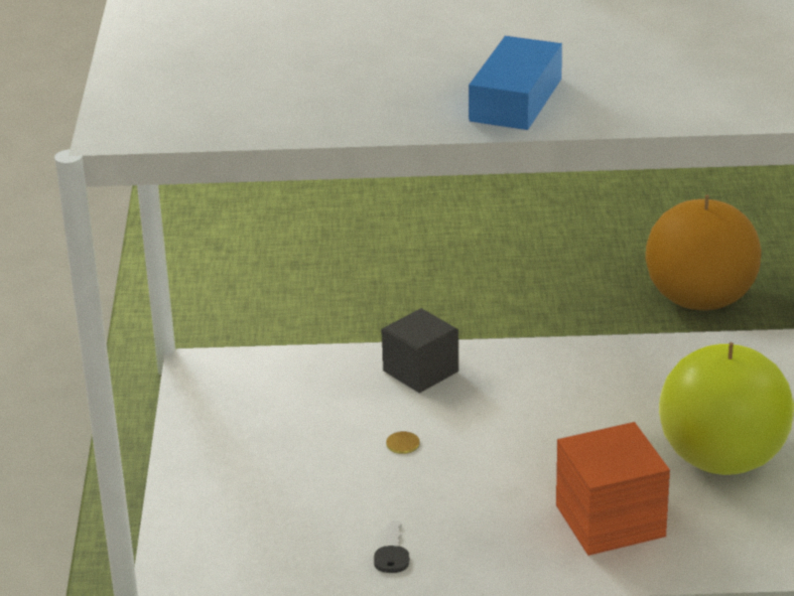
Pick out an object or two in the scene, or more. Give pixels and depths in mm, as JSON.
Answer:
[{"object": "block", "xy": [611, 488], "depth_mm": 1075}, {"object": "cube", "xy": [420, 350], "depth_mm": 1210}]

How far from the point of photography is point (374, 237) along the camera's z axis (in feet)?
4.64

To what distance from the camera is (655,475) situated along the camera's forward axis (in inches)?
42.54

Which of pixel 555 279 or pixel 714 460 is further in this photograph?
pixel 555 279

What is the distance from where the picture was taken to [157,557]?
1104 mm

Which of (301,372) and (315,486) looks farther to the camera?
(301,372)

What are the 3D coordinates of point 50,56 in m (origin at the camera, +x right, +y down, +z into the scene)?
(-0.573, -0.399, 3.309)

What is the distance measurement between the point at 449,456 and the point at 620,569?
138mm

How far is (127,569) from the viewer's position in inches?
41.11

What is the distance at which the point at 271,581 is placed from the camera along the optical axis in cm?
108.5

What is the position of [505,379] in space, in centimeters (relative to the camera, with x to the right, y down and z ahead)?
(6.7, 5.1, 123.7)

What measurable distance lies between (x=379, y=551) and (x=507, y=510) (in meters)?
0.08

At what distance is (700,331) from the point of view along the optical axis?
1.31 m

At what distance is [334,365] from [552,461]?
0.543 feet

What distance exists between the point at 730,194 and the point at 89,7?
2199 mm

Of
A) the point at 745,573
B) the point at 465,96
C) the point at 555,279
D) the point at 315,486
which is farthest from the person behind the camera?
the point at 555,279

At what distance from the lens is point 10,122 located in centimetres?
311.4

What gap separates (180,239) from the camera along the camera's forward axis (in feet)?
4.66
